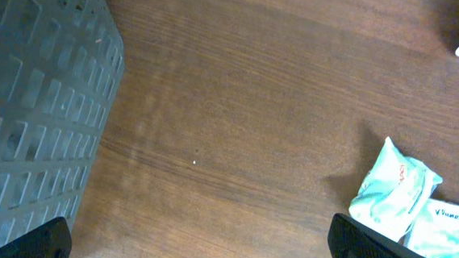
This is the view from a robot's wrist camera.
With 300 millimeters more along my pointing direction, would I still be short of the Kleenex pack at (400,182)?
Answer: nope
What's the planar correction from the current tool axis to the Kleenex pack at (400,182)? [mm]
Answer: 232 to the right and 108 down
